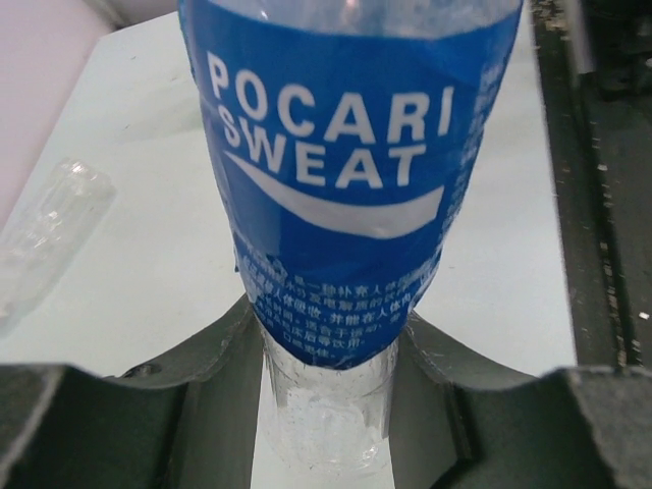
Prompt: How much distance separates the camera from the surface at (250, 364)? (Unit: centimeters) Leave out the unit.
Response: 11.3

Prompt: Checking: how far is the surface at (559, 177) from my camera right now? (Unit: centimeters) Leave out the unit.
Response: 31.5

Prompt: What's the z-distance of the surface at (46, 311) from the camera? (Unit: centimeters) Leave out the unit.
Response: 46.2

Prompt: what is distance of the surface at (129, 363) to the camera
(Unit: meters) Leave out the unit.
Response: 0.387

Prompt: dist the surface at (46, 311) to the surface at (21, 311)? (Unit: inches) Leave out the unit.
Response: 1.4

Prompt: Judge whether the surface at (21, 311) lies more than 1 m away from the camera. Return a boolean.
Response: False

